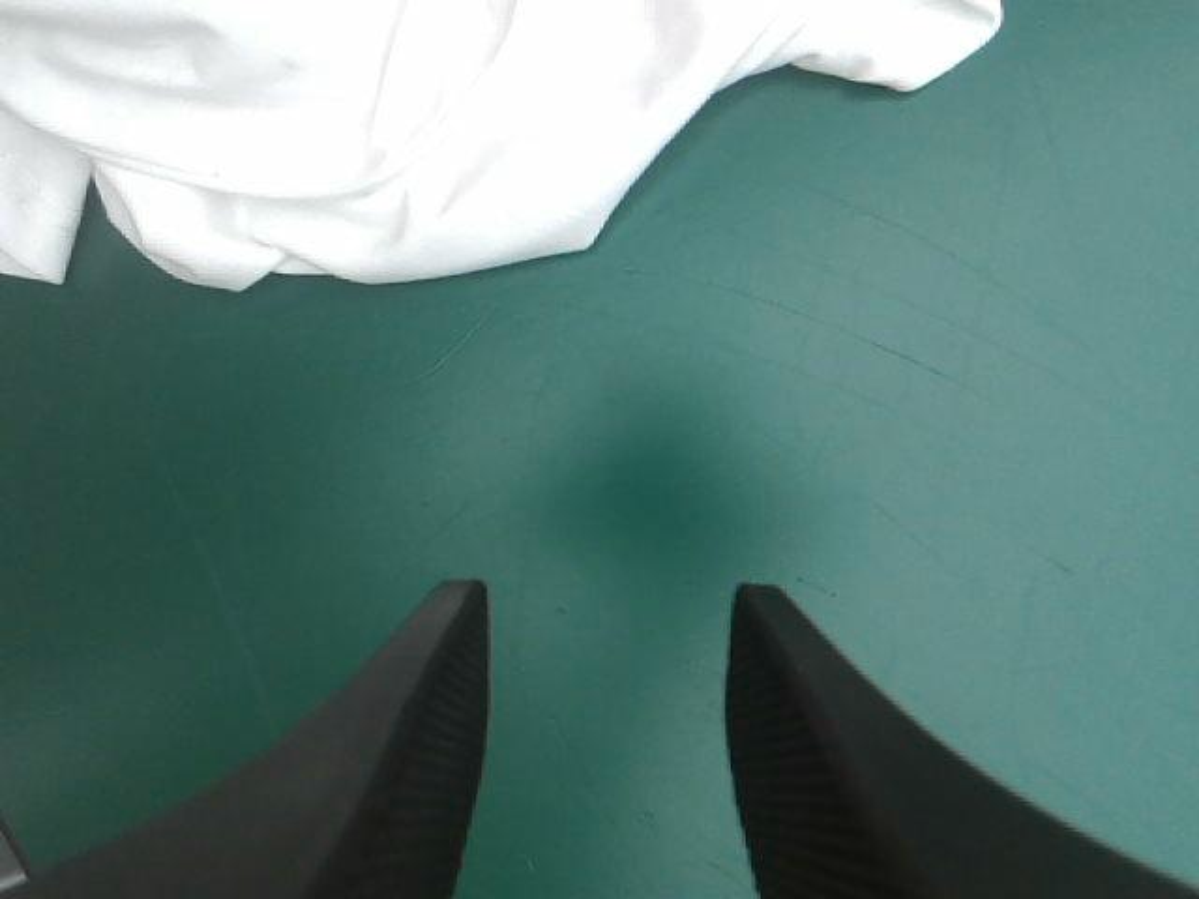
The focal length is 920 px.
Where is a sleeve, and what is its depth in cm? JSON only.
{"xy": [896, 45], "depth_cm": 24.6}
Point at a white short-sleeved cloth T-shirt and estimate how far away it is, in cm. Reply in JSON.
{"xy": [364, 139], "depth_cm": 24.8}
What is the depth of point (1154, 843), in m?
0.242
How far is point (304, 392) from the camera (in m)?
0.257
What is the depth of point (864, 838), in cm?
6.8
